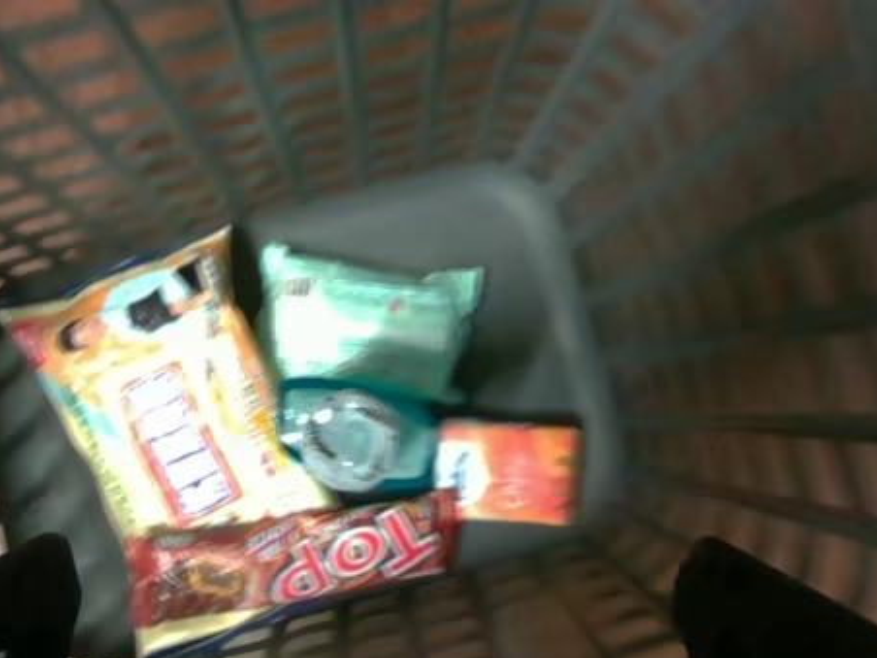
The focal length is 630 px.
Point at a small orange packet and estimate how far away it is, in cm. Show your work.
Position in the image: (509, 462)
Edge pixels: (435, 467), (576, 477)
Span in pixels = √((576 - 435)² + (477 - 467)²) = 141 px
Real span ≈ 7.9 cm
Depth = focal length × real span / span in pixels = 630 × 7.9 / 141 = 35.3 cm
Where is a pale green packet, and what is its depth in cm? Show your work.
Position in the image: (357, 321)
Edge pixels: (263, 309), (467, 334)
Span in pixels = √((467 - 263)² + (334 - 309)²) = 206 px
Real span ≈ 11.8 cm
Depth = focal length × real span / span in pixels = 630 × 11.8 / 206 = 36.1 cm
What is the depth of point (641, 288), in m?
0.308
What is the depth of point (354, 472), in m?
0.202
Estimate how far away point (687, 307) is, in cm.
27.5
